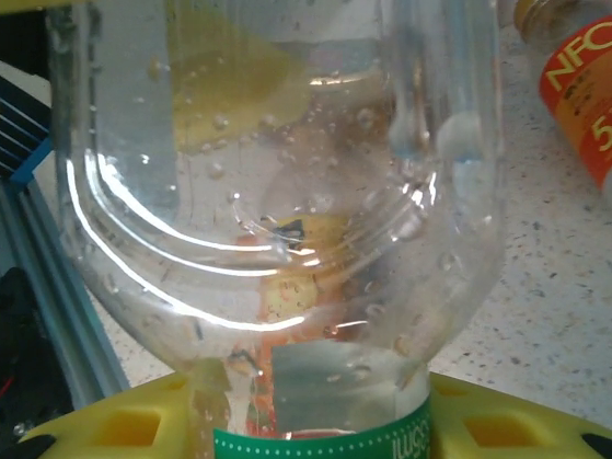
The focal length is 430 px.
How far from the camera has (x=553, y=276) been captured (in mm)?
217

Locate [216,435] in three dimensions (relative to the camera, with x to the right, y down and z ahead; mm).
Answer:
(-13, 30, 62)

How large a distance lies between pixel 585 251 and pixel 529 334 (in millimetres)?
52

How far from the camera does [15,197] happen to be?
55.6 cm

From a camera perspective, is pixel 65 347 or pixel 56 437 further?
pixel 65 347

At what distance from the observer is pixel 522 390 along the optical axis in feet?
0.657

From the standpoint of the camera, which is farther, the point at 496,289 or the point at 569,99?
the point at 496,289

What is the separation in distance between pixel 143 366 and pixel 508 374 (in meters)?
0.244

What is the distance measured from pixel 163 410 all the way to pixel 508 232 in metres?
0.216

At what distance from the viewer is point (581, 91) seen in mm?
198

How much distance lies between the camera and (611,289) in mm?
202

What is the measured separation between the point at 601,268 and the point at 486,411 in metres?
0.181

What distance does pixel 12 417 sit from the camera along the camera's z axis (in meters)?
0.346

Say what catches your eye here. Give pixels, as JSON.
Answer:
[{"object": "green-labelled bottle", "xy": [286, 203]}]

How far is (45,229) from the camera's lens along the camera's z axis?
0.472m

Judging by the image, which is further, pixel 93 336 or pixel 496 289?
pixel 93 336

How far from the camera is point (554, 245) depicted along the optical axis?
8.78 inches

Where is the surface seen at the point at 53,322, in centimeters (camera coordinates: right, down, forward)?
(-23.0, 8.5, 38.8)
